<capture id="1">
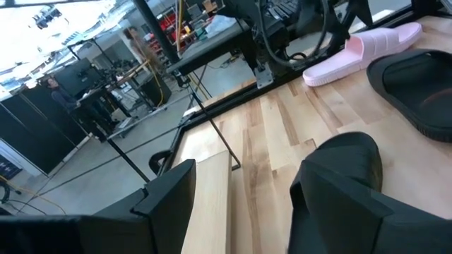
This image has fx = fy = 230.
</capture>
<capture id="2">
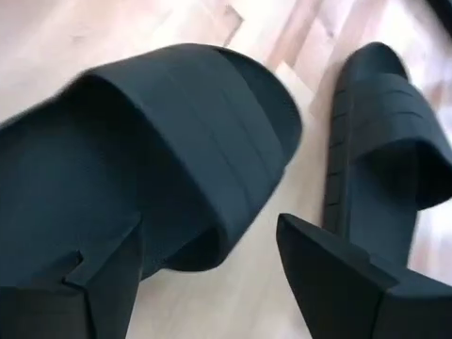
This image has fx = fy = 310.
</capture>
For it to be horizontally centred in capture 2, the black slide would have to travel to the left.
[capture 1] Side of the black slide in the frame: right.
